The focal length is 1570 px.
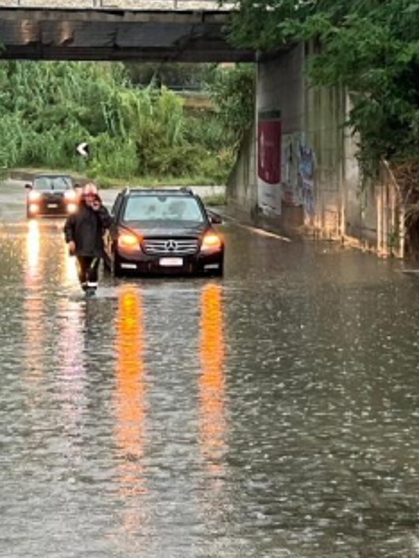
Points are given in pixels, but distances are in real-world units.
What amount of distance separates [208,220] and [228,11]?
60.6ft

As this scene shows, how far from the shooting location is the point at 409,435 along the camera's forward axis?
423 inches

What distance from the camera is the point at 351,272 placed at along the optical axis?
27.6 m

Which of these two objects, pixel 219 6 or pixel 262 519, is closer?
pixel 262 519

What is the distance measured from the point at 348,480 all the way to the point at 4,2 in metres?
37.3

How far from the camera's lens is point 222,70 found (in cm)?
7428

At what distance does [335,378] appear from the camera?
44.8 feet

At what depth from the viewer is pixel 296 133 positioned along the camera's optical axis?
45.2 metres

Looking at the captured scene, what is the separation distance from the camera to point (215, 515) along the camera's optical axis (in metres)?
8.26

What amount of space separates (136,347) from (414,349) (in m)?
2.80

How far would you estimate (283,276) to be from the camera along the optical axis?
26699 millimetres

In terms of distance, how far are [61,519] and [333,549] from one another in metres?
1.49

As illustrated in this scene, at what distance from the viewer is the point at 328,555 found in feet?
24.4

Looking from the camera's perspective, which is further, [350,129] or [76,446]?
[350,129]

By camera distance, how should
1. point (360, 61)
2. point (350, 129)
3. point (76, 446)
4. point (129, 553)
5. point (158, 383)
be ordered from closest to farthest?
point (129, 553) < point (76, 446) < point (158, 383) < point (360, 61) < point (350, 129)

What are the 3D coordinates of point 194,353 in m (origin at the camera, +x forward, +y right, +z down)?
(15.60, -0.15, 0.73)

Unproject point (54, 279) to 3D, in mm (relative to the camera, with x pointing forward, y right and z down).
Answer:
(25836, -2545, 15)

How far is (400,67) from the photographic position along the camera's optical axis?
96.9 feet

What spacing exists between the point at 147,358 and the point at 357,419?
4.03 meters

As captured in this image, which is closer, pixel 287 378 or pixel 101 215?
pixel 287 378

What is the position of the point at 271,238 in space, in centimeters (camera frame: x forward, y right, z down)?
(4033, 158, -103)

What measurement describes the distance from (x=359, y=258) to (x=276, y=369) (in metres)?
17.7

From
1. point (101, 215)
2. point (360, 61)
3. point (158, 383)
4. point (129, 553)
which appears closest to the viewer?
point (129, 553)
